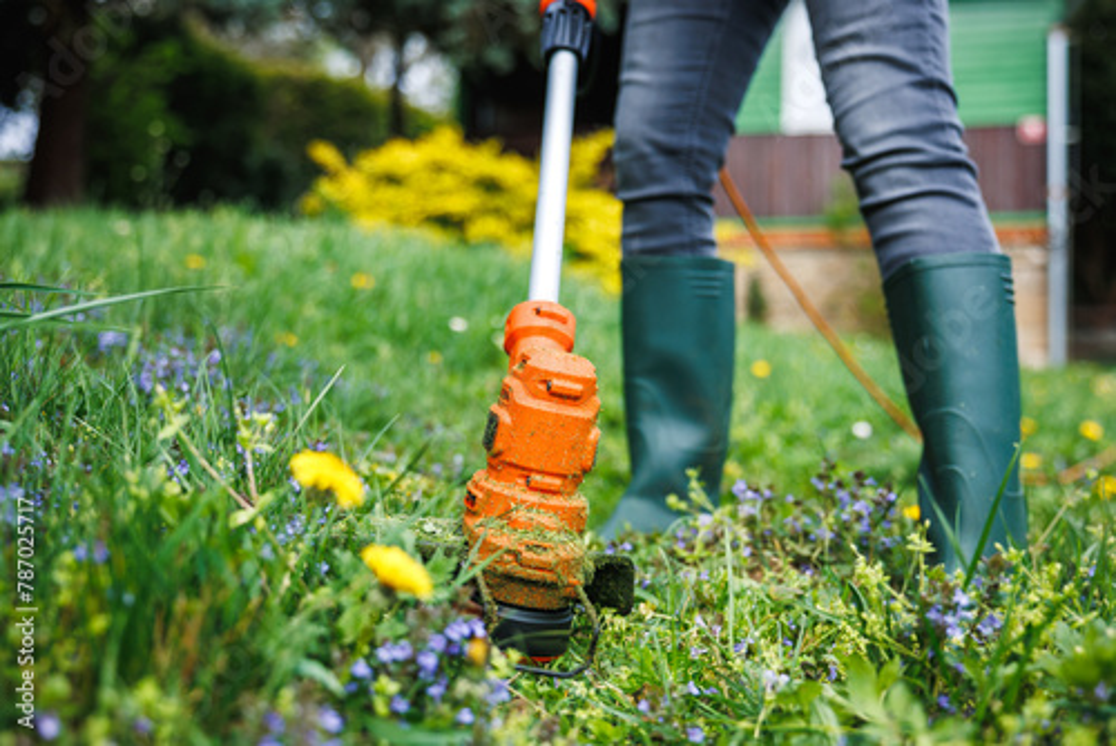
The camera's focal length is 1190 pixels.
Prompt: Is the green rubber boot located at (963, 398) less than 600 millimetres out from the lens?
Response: no

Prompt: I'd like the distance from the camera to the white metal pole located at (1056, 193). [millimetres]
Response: roughly 4945 millimetres

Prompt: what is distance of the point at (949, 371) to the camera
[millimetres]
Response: roughly 1193 millimetres

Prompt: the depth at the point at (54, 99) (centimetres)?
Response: roughly 428.1 centimetres

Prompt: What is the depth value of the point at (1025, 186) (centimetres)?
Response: roughly 496.5 centimetres

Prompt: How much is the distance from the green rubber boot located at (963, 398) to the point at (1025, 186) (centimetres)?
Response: roughly 416.3 centimetres

